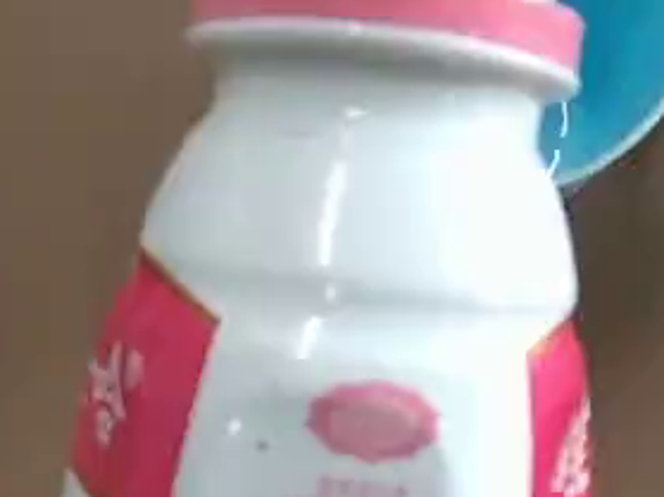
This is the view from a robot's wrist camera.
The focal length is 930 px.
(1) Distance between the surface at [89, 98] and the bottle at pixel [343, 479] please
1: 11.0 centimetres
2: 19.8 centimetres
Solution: 2
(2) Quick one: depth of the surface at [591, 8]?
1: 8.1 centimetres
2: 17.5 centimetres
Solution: 2
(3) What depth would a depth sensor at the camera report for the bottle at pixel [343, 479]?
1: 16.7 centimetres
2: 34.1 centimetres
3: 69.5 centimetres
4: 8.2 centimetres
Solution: 4
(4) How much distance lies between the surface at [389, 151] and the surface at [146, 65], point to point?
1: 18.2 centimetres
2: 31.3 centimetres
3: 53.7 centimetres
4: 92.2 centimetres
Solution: 1
